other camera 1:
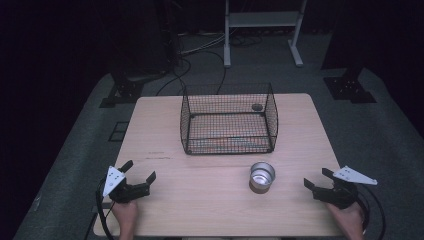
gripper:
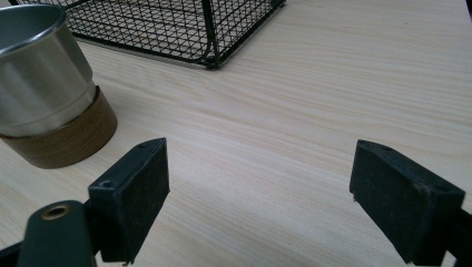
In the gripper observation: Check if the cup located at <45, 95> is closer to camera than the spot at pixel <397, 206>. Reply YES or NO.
NO.

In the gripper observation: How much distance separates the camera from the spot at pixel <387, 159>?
7.6 cm.

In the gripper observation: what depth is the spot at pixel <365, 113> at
18.9 cm.

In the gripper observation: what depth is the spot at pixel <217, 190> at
15.1 cm.

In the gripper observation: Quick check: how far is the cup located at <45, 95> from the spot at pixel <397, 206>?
17.5 cm.

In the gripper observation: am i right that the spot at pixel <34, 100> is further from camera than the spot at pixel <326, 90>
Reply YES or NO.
NO.

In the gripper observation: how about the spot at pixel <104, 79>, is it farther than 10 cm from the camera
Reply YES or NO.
YES.

